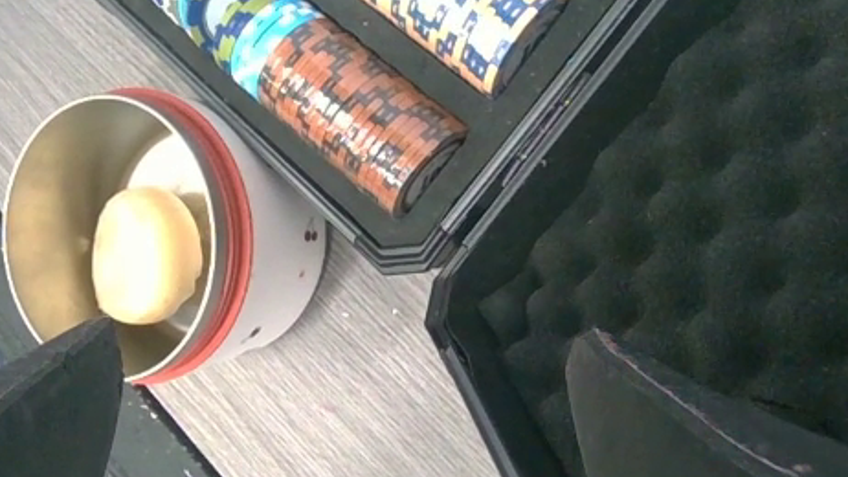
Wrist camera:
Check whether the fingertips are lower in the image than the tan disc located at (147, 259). Yes.
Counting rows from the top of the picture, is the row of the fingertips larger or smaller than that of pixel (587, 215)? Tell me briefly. The row number is larger for the fingertips.
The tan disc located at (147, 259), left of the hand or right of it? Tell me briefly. I'm going with left.
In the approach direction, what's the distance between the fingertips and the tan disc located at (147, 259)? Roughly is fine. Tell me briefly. 12 cm forward.
